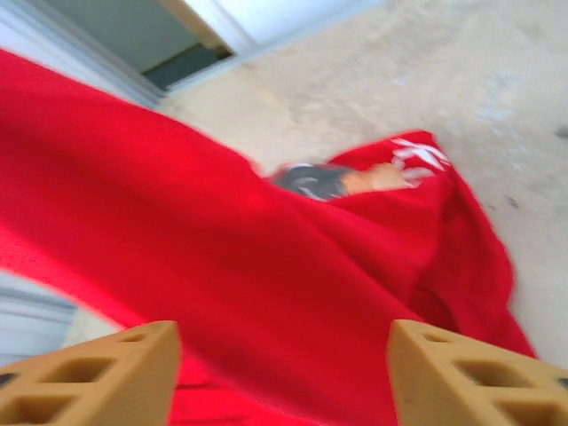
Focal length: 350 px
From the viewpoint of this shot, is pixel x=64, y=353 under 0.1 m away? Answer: yes
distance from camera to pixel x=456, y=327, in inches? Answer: 10.3
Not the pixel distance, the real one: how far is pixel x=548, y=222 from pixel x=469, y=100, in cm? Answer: 14.9
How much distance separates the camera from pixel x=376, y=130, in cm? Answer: 41.7
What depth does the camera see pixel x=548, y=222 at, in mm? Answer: 276
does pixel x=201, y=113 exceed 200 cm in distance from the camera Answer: no
